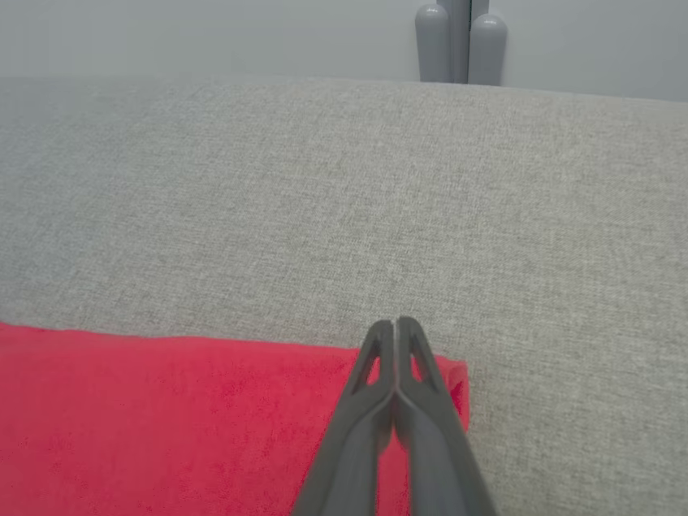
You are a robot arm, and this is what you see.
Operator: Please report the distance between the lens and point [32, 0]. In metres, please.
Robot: 0.663
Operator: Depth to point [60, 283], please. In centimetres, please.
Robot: 20.0
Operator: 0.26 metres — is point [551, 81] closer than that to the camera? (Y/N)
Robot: N
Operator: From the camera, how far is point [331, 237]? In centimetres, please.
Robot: 18.0
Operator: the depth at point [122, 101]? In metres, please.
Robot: 0.284
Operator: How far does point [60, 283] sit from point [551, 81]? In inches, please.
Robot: 19.8
